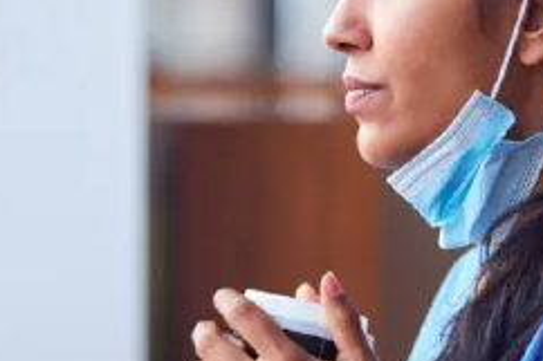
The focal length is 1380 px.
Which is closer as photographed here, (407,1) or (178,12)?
(407,1)

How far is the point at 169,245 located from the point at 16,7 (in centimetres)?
41

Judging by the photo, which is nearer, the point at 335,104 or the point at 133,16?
the point at 133,16

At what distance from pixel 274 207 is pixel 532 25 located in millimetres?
1066

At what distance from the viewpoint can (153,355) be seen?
6.33 feet

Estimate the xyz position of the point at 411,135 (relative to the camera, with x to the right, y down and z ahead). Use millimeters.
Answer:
(88, -28, 869)

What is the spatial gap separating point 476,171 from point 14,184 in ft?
3.13

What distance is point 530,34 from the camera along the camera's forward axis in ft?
2.72

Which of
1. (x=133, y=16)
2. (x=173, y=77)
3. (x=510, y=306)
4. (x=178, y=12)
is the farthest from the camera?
(x=178, y=12)

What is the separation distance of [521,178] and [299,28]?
15.7 feet

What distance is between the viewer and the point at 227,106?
229cm

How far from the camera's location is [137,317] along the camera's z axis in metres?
1.72

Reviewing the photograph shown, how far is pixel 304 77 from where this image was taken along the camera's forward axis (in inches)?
109

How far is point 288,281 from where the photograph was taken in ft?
6.12

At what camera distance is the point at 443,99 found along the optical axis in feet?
2.80

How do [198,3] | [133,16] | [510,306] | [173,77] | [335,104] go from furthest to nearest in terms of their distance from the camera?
[198,3] → [173,77] → [335,104] → [133,16] → [510,306]

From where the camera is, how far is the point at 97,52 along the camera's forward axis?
1721 mm

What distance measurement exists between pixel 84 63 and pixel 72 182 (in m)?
0.15

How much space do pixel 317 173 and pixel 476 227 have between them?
0.95 m

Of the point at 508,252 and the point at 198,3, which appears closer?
the point at 508,252

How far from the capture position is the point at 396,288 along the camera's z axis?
72.8 inches

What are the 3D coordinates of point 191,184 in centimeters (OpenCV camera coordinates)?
(-11, 1, 191)

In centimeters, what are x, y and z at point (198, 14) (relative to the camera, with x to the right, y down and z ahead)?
(-17, -38, 317)
